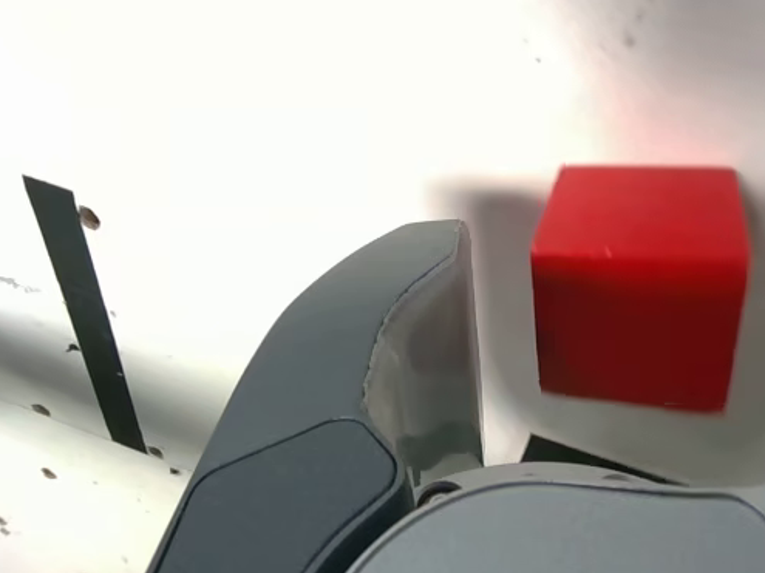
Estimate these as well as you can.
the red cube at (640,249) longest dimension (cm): 5.3
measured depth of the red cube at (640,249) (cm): 11.0
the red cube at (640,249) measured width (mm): 37
